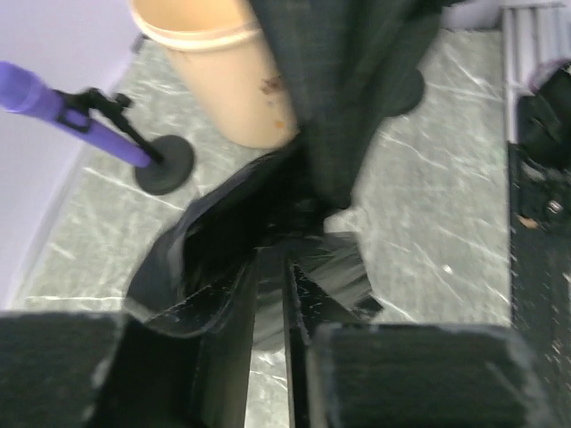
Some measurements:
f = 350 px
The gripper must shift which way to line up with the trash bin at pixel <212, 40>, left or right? left
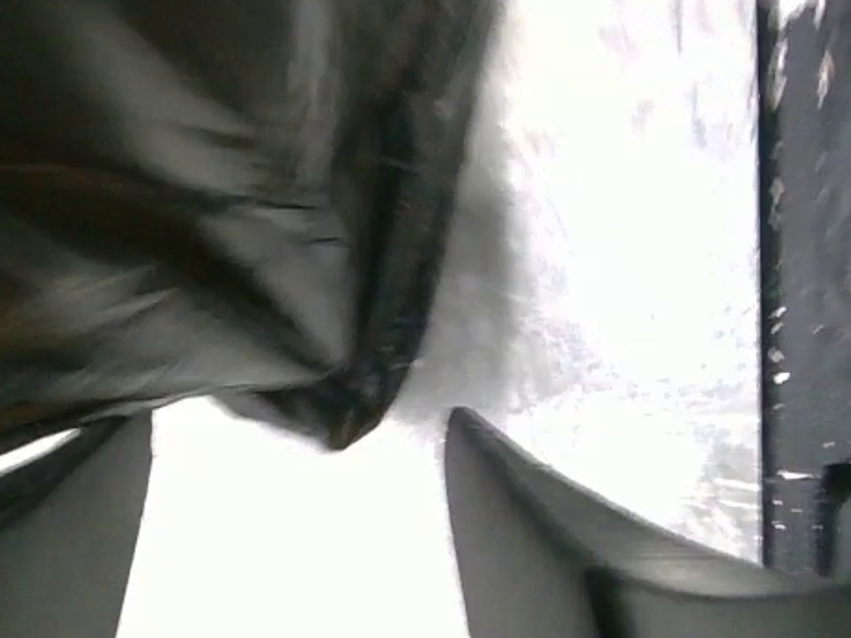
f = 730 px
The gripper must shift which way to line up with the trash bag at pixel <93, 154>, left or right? left
